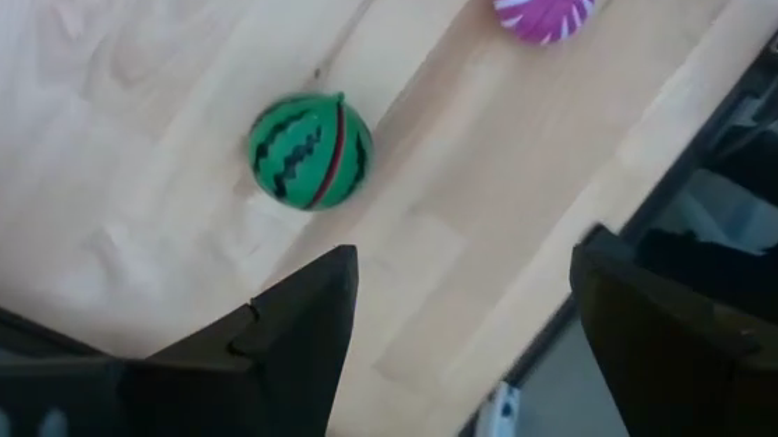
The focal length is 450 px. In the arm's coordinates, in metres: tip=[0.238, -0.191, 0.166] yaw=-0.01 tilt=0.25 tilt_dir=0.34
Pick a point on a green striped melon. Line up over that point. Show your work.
Green striped melon: pixel (310, 136)
Spot straight below the gripper: (378, 146)
Gap right in the image ≈ -0.038 m
Gap up in the image ≈ 0.016 m
Image right, in the arm's axes = (cos(yaw), sin(yaw)) = (cos(-0.01), sin(-0.01)) = (1.000, -0.010)
Image up, in the arm's axes = (-sin(yaw), cos(yaw)) = (0.010, 1.000)
Move = gap right · image right + gap up · image up = -0.038 · (1.000, -0.010) + 0.016 · (0.010, 1.000) = (-0.038, 0.016) m
New position = tip + move = (0.238, -0.191) + (-0.038, 0.016) = (0.200, -0.175) m
Distance to move = √((-0.038)² + 0.016²) = 0.041 m
Lined up before the move (within 0.02 m)? 0.041 ≥ 0.02, so no
